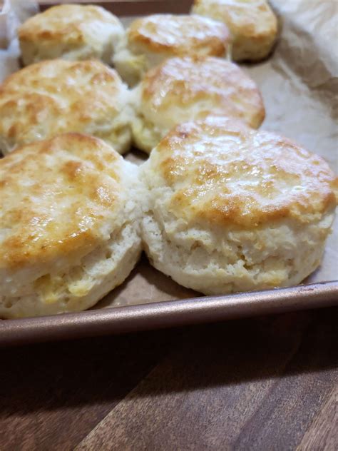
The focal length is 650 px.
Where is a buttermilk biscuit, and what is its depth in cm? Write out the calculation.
Location: (192, 96)
Opposite edges: (135, 108), (254, 83)
Size in pixels = √((254 − 135)² + (108 − 83)²) = 122 px
True size ≈ 7.0 cm
Distance from the camera = focal length × true size ÷ size in pixels = 650 × 7.0 ÷ 122 = 37.3 cm
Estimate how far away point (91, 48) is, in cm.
41.9
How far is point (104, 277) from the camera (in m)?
0.30
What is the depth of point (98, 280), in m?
0.30
